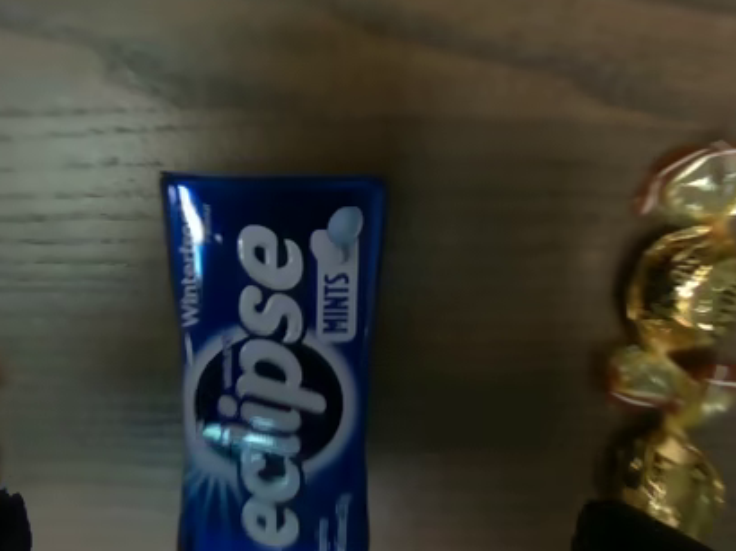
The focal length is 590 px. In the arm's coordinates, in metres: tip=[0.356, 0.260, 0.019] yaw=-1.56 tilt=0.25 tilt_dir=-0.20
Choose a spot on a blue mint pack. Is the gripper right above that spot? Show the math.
Blue mint pack: at (273, 376)
Spot straight below the gripper: (307, 481)
Error right in the picture ≈ -0.007 m
Error up in the picture ≈ 0.019 m
Picture right, in the arm's axes = (cos(yaw), sin(yaw)) = (cos(-1.56), sin(-1.56)) = (0.011, -1.000)
Picture up, in the arm's axes = (-sin(yaw), cos(yaw)) = (1.000, 0.011)
Move = error right × picture right + error up × picture up = -0.007 × (0.011, -1.000) + 0.019 × (1.000, 0.011) = (0.019, 0.007) m
Goal = tip + move = (0.356, 0.260) + (0.019, 0.007) = (0.375, 0.267) m
Distance to move = √(0.019² + 0.007²) = 0.02025 m
Lined up (within 0.02 m)? 0.02025 ≥ 0.02, so no
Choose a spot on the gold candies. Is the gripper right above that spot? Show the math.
Gold candies: at (684, 282)
Spot straight below the gripper: (307, 481)
Error right in the picture ≈ 0.074 m
Error up in the picture ≈ 0.033 m
Picture right, in the arm's axes = (cos(yaw), sin(yaw)) = (cos(-1.56), sin(-1.56)) = (0.011, -1.000)
Picture up, in the arm's axes = (-sin(yaw), cos(yaw)) = (1.000, 0.011)
Move = error right × picture right + error up × picture up = 0.074 × (0.011, -1.000) + 0.033 × (1.000, 0.011) = (0.034, -0.074) m
Goal = tip + move = (0.356, 0.260) + (0.034, -0.074) = (0.390, 0.186) m
Distance to move = √(0.034² + (-0.074)²) = 0.081 m
Lined up (within 0.02 m)? 0.081 ≥ 0.02, so no
